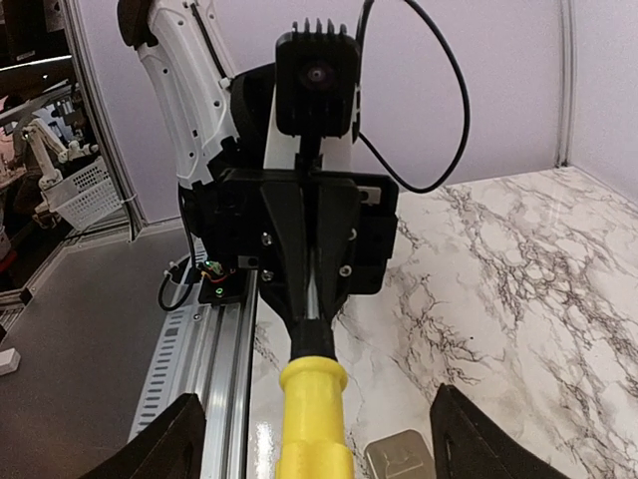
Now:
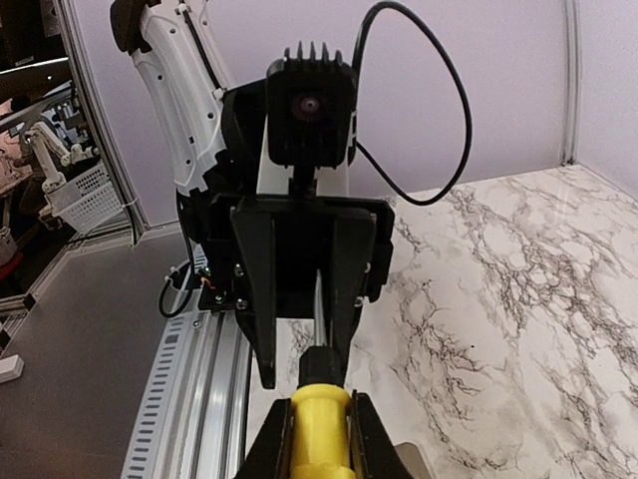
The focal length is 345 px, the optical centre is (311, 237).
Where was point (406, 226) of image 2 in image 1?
[404, 223]
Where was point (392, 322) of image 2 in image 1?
[392, 315]
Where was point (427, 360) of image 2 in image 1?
[427, 351]
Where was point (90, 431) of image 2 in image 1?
[88, 424]
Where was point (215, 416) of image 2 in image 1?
[217, 407]
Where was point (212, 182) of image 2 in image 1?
[217, 169]
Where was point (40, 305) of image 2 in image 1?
[37, 300]
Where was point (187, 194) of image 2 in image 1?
[190, 186]
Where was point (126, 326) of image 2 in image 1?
[125, 320]
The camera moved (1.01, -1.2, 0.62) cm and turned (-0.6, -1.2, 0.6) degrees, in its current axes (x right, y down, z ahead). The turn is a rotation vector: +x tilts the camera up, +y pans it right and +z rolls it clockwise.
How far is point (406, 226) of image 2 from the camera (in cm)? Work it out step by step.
Same point in image 1: (404, 223)
Lens distortion: small
With the camera's turn undone = (404, 223) rotated by (0.6, 1.2, -0.6) degrees = (412, 218)
Disparity in y = 218 - 226 = -8 px, too small to triangulate
Depth by eye ≈ 53.2 cm
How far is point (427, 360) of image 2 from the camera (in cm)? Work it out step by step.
Same point in image 1: (427, 351)
Lens distortion: too large to triangulate
Depth by eye ≈ 31.8 cm
